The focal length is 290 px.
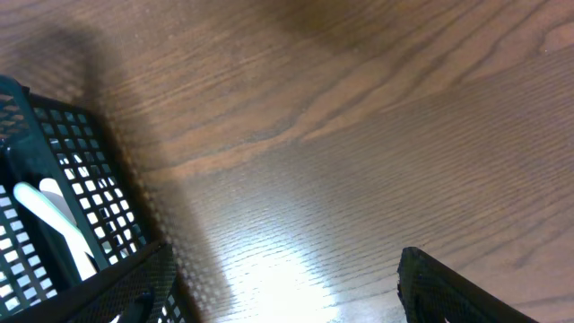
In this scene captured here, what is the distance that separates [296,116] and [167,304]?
0.206 meters

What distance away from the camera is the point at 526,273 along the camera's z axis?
271mm

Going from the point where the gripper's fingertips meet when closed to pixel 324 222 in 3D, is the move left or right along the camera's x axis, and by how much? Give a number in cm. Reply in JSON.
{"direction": "right", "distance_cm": 3.8}

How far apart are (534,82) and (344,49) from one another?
170 mm

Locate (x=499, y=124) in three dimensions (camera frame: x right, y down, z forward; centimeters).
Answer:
(19.4, -3.3, 26.0)

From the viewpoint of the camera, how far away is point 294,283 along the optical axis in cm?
28.4

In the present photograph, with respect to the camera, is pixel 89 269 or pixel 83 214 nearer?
pixel 83 214

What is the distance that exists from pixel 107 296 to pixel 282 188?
0.216 m

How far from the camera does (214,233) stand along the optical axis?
28.4cm

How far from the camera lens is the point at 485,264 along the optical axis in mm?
272

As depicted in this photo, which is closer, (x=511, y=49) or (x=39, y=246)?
(x=511, y=49)

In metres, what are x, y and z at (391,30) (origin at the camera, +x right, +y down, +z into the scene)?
(0.096, -0.116, 0.258)

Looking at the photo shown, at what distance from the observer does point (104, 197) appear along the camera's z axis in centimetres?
23.2

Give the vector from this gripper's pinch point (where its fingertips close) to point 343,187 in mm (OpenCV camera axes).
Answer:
(55, -10, 178)

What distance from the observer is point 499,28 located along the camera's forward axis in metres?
0.253

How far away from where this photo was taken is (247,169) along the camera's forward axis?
0.907ft

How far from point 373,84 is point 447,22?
0.083 meters

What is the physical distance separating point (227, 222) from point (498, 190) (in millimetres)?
255

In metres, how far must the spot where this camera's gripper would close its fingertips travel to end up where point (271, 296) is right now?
0.216

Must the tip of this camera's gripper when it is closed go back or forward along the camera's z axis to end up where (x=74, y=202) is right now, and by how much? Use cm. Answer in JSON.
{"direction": "forward", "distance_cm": 10.5}

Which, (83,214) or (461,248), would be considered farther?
(461,248)

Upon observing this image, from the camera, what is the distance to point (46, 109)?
0.698 feet

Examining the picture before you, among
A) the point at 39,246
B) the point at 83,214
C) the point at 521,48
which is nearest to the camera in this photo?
the point at 83,214

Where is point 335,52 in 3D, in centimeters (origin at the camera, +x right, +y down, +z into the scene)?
(4.7, -9.7, 26.2)

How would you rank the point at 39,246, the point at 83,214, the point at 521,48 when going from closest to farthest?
1. the point at 83,214
2. the point at 521,48
3. the point at 39,246

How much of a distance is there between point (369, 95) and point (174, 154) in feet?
0.628

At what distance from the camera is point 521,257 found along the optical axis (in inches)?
10.61
